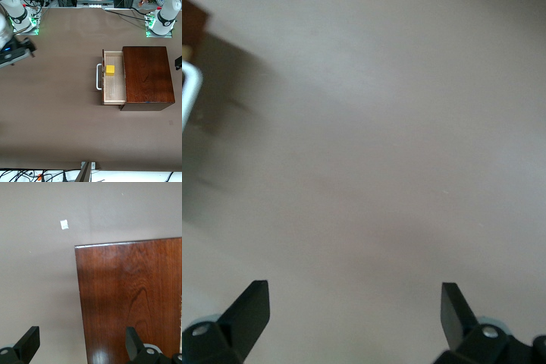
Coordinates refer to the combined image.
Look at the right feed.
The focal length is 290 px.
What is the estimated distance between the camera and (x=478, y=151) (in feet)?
1.774

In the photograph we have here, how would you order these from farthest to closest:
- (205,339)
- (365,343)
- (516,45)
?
(365,343) → (516,45) → (205,339)

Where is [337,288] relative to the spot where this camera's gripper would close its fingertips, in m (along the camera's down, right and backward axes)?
(0.160, -0.050, -0.443)

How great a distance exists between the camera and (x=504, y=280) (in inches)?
22.60

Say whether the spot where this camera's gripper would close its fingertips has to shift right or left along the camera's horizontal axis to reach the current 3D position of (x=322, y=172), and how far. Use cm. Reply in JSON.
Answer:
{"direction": "left", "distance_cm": 7.6}

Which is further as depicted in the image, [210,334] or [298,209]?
[298,209]

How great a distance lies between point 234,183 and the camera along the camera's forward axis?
590 mm

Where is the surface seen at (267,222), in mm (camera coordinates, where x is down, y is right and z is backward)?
(80, -194, -597)

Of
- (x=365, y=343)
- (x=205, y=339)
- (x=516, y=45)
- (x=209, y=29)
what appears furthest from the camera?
(x=365, y=343)

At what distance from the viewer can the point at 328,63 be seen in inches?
21.26

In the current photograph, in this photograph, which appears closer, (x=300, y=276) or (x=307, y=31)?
(x=307, y=31)

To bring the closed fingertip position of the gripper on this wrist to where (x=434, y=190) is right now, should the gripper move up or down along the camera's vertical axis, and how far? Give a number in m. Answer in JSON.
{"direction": "up", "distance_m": 0.045}

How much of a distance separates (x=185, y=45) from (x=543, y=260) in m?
0.715

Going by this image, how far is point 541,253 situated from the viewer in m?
0.559

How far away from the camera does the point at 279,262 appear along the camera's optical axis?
60.9cm

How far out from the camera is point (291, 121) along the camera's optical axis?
562 millimetres

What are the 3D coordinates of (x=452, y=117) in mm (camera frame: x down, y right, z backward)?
(-120, 163, -535)

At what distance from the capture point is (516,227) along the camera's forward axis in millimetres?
556

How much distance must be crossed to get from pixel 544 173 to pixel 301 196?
18.38 inches

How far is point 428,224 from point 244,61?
46.6 centimetres

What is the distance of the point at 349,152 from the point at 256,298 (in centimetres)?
43.8

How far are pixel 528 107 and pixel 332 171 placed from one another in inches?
15.04

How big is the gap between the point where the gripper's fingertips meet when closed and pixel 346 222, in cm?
42.1

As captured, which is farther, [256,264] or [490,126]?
[256,264]

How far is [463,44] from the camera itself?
51.5cm

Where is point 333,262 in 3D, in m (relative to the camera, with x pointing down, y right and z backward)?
(0.163, -0.060, -0.598)

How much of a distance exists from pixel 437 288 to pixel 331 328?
239 millimetres
